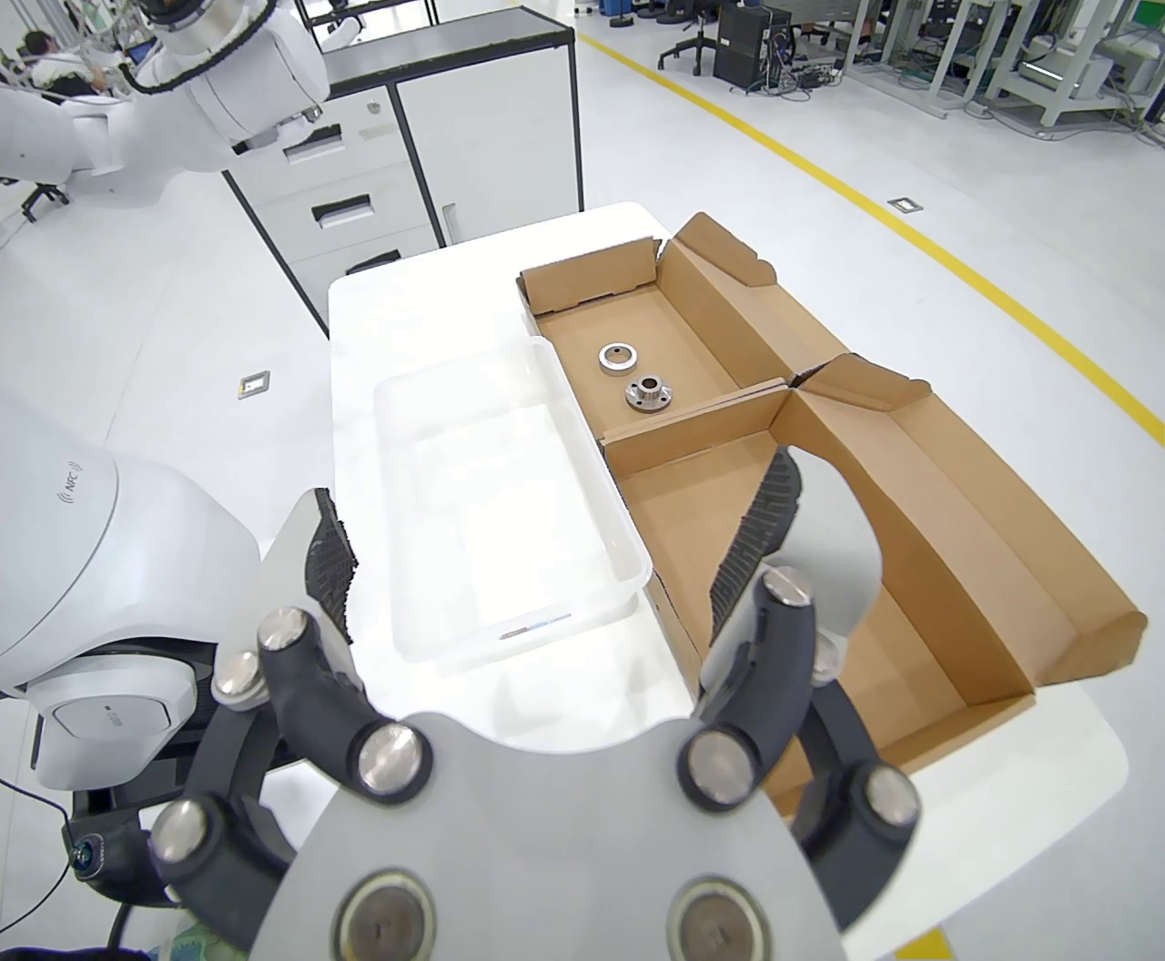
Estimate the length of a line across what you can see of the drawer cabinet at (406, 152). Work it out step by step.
Actual size ≈ 75.1 cm
Edge pixels: (256, 225), (574, 73)
Size in the image = √((574 − 256)² + (225 − 73)²) = 352 px
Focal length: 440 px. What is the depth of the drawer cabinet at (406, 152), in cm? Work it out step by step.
Depth = focal length × actual size ÷ size in the image = 440 × 75.1 ÷ 352 = 93.9 cm
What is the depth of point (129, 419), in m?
1.559
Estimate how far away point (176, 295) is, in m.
2.015
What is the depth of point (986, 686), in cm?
31.1
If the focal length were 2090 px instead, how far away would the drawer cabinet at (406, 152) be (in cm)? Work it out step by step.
Depth = focal length × actual size ÷ size in the image = 2090 × 75.1 ÷ 352 = 445.9 cm
